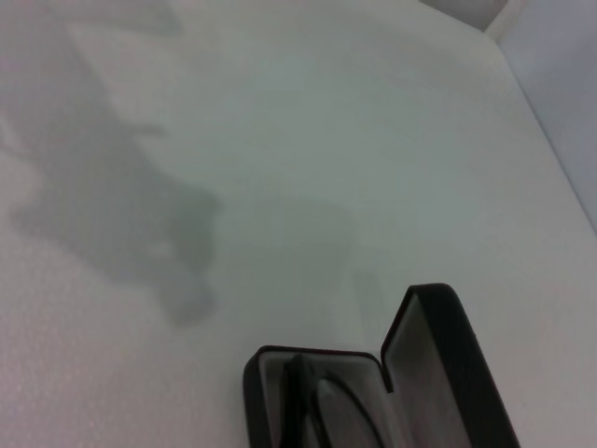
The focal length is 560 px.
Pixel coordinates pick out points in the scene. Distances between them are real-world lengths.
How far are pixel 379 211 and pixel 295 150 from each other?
0.207 feet

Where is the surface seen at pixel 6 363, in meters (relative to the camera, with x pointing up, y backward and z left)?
(-0.047, -0.196, 0.103)

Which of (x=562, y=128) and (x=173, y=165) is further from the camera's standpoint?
(x=562, y=128)

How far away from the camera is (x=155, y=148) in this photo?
28.7 centimetres

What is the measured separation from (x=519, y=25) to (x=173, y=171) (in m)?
0.48

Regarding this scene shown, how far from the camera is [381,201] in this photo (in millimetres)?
352

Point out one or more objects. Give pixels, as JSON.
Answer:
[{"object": "lid", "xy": [437, 372]}, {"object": "glasses", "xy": [312, 407]}, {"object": "open case", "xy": [266, 372]}]

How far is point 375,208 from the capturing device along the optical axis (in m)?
0.34

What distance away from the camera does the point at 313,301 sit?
27.6 centimetres

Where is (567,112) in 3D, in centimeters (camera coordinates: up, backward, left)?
(10.7, -54.0, -24.8)

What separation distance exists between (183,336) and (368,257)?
0.12 m

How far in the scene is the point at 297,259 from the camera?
0.944 ft

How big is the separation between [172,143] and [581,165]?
38.7 cm

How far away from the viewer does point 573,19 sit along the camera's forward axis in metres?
0.55

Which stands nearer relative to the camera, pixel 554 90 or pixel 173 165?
pixel 173 165

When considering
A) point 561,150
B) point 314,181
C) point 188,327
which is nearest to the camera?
point 188,327

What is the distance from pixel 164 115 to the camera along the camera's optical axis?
1.000ft

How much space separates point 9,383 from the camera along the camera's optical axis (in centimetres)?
19.3
